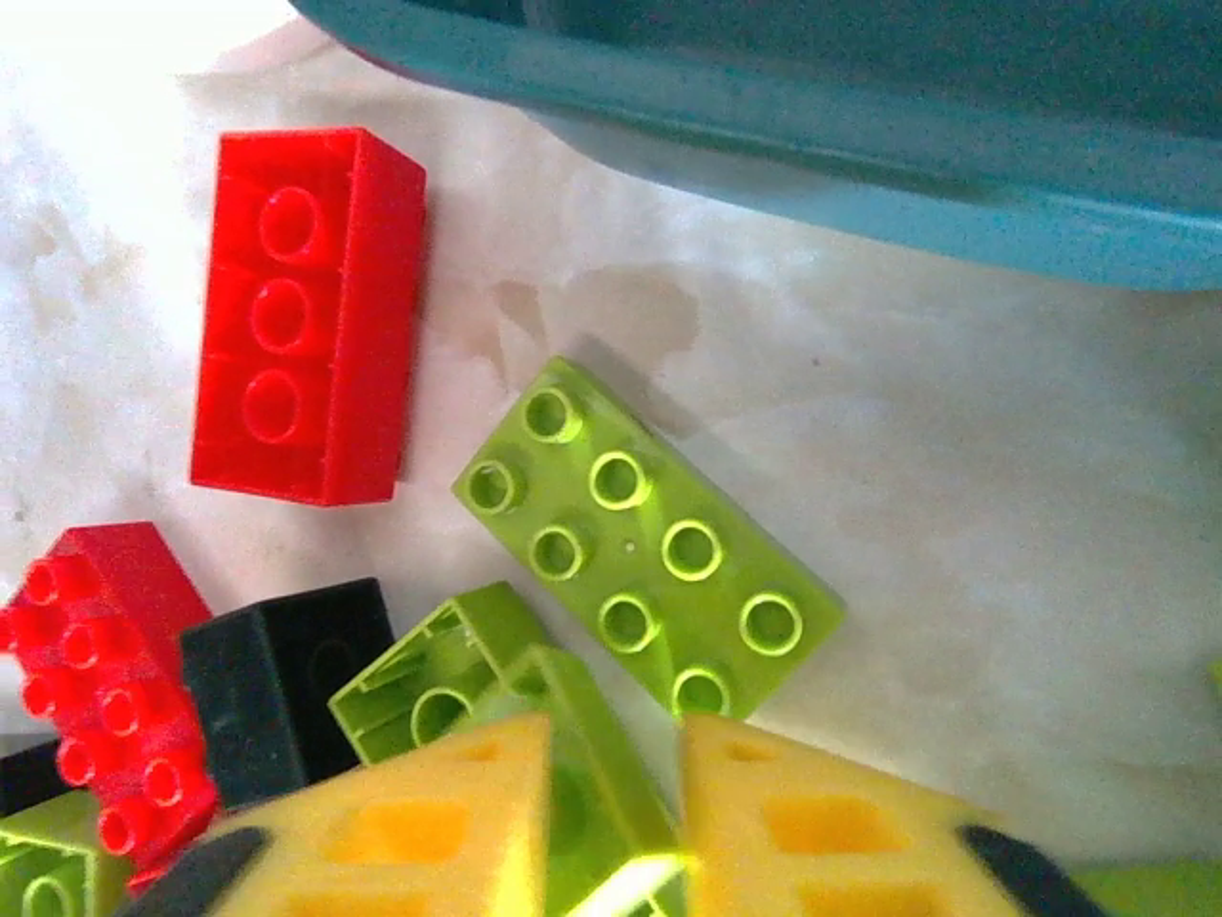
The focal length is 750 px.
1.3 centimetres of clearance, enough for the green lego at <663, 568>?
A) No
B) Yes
A
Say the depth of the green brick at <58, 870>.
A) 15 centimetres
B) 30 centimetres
A
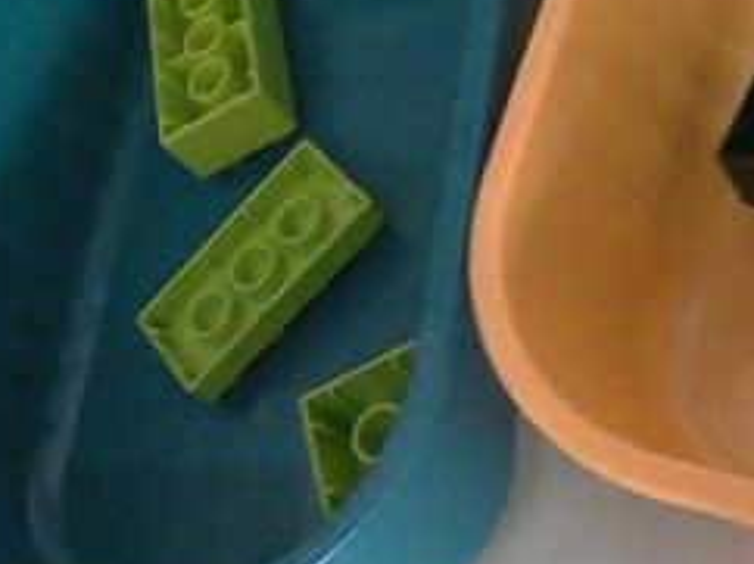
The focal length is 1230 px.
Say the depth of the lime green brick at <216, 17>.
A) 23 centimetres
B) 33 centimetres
B
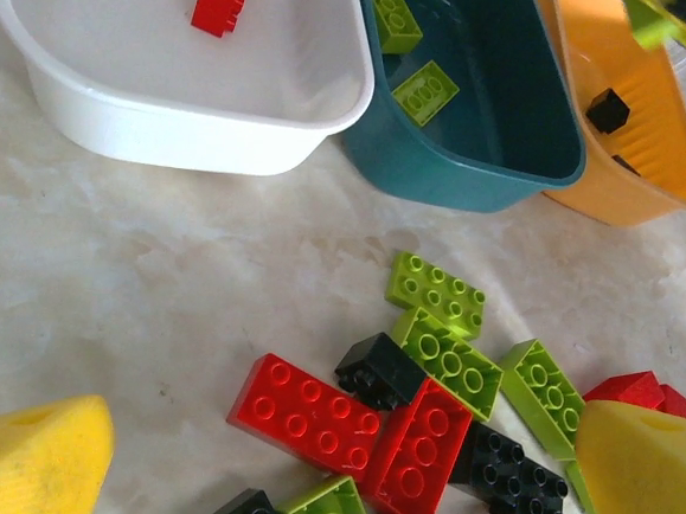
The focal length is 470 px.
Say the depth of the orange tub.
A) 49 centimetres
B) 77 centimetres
A
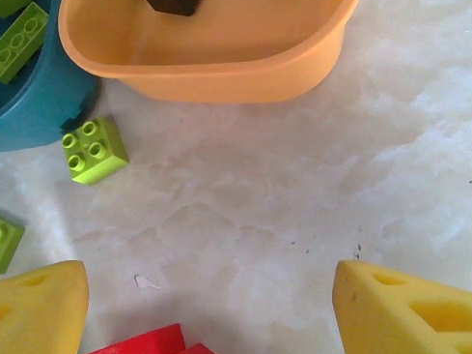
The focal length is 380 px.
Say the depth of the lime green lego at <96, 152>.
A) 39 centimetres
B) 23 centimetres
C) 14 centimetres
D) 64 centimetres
B
